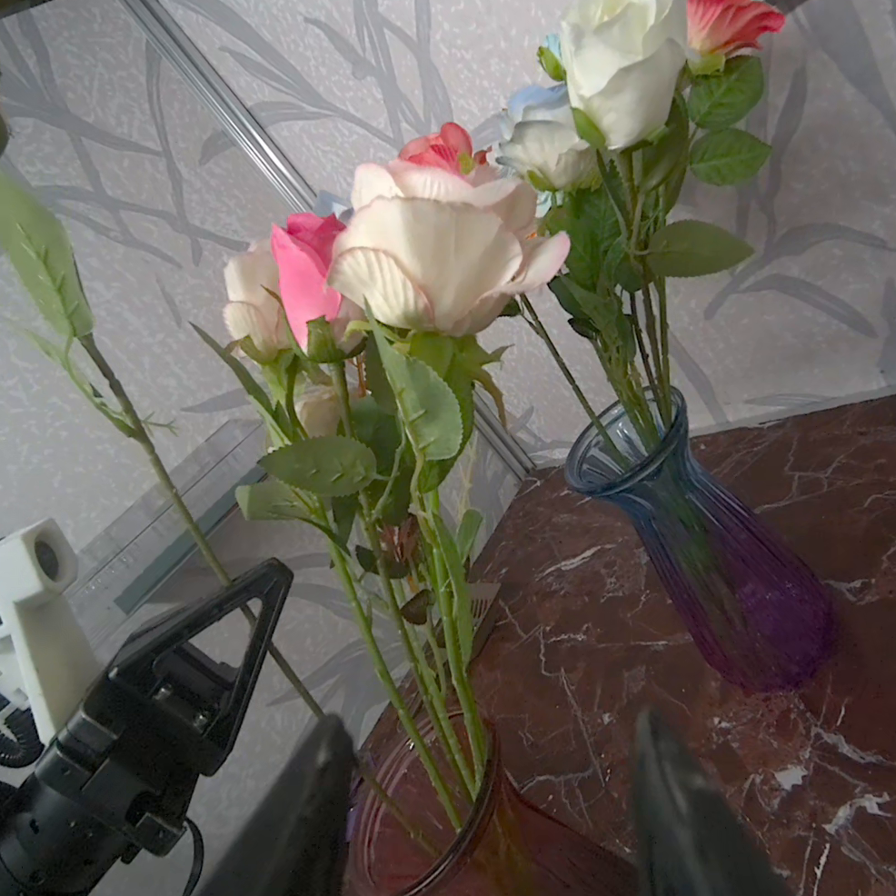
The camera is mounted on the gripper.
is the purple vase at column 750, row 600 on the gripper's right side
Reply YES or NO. YES
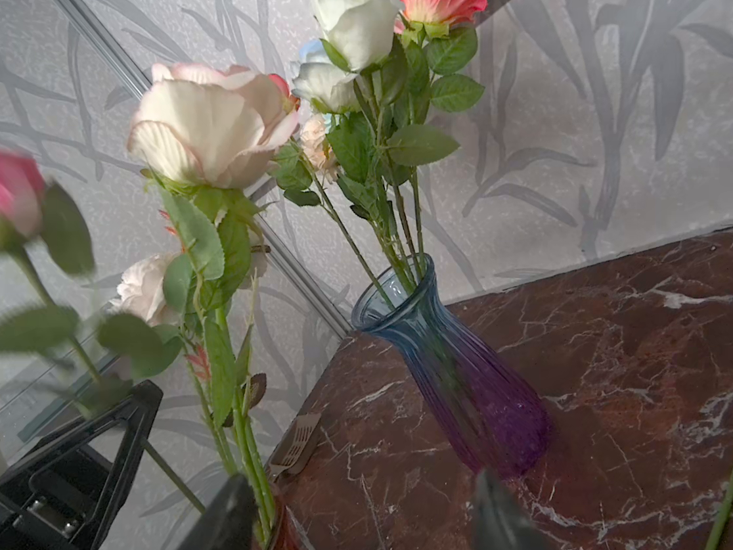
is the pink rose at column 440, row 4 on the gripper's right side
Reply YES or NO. YES
